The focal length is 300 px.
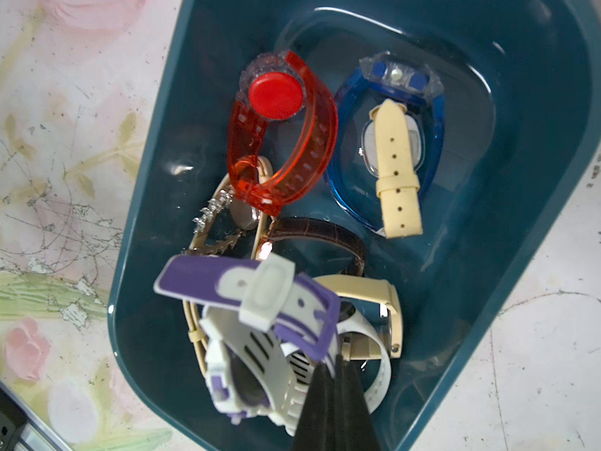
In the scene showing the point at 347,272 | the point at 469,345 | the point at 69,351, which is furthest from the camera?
the point at 69,351

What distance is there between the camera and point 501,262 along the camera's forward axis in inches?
4.33

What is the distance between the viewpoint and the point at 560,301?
0.16 m

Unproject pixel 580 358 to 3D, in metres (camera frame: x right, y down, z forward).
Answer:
(0.164, 0.072, 0.161)

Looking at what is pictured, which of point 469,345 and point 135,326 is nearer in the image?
point 469,345

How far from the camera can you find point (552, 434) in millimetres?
175

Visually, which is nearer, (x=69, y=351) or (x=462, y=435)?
(x=462, y=435)

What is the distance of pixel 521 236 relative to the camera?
104mm

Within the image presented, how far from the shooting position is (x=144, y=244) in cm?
16.8

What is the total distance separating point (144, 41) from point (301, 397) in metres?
0.23

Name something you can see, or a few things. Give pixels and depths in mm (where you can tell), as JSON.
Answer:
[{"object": "purple-and-white watch", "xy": [267, 332]}, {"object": "red transparent watch", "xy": [276, 136]}, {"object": "cream strap", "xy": [395, 167], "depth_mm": 118}, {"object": "blue transparent watch", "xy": [398, 76]}]

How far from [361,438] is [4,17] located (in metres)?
0.35

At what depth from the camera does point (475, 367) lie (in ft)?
0.60

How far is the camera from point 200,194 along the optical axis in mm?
187

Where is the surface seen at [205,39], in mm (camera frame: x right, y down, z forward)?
(-43, -80, 137)

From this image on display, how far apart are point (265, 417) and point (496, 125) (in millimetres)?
207

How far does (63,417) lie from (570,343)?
0.43 m

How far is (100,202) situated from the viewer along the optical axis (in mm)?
249
